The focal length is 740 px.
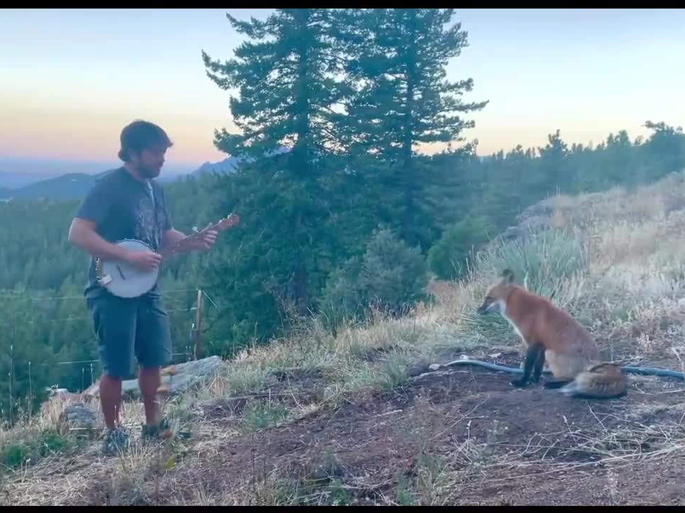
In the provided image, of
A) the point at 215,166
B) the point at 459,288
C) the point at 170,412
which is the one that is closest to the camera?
the point at 170,412

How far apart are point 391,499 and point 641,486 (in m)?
1.25

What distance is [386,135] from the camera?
32.9 m

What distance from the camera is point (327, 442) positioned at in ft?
15.7

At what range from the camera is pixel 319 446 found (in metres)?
4.68

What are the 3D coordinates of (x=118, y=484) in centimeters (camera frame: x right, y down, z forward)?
(-132, 134, 434)

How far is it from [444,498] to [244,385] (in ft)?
10.3

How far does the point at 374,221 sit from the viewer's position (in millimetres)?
30219

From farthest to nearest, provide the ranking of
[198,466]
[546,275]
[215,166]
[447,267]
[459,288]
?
[215,166], [447,267], [459,288], [546,275], [198,466]

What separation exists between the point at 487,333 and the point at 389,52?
27275 millimetres

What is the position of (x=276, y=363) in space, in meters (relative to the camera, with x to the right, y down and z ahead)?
(-0.65, 1.05, 7.22)

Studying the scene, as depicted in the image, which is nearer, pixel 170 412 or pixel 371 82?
pixel 170 412

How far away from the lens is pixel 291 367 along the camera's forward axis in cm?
697

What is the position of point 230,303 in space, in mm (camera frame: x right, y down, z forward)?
(-4039, 1679, 26438)

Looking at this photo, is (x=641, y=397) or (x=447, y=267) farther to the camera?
(x=447, y=267)

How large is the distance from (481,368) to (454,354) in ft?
1.64

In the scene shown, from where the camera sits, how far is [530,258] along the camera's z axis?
805 centimetres

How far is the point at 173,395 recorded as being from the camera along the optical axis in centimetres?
747

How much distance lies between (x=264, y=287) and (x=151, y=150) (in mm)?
20291

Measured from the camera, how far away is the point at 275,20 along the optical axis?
89.8 feet

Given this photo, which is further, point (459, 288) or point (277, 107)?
point (277, 107)

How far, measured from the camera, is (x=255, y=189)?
2759 centimetres

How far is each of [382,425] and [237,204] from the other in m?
23.7
